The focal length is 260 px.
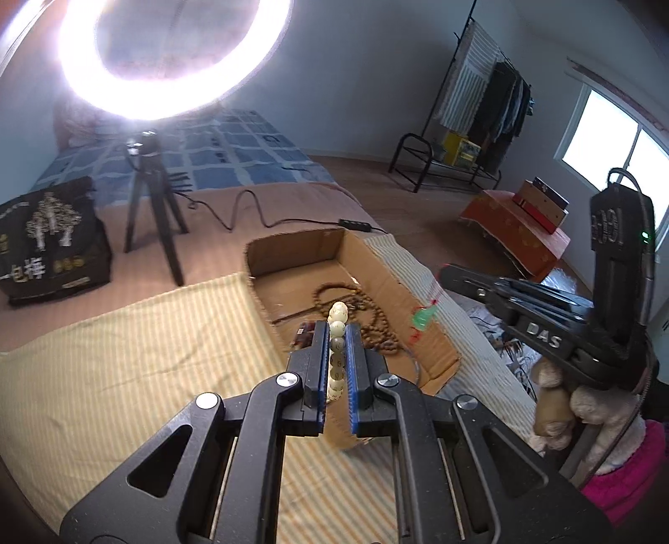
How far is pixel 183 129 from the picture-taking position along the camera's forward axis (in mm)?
787

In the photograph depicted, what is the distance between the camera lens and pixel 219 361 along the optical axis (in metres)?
0.24

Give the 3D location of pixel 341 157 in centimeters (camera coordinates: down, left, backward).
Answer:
(-84.3, -5.0, -190.9)

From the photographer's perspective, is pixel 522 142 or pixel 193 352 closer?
pixel 193 352

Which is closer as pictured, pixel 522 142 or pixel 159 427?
pixel 159 427

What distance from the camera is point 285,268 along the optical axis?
36.6 centimetres

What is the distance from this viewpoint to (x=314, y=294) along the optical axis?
0.34 metres

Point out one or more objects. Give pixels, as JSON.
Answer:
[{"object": "green pendant", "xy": [422, 320]}]

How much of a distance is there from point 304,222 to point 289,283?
173 millimetres

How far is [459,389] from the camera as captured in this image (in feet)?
0.97

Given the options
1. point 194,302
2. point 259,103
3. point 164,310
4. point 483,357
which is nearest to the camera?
point 164,310

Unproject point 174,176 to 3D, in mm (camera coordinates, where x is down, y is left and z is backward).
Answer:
(-217, 397, -520)

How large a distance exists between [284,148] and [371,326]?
2.440 feet

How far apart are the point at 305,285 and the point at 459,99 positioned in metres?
1.95

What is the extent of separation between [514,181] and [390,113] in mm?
1695

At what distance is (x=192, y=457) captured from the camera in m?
0.04

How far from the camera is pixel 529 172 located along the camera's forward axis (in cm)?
209.9

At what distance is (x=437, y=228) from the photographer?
1.44 metres
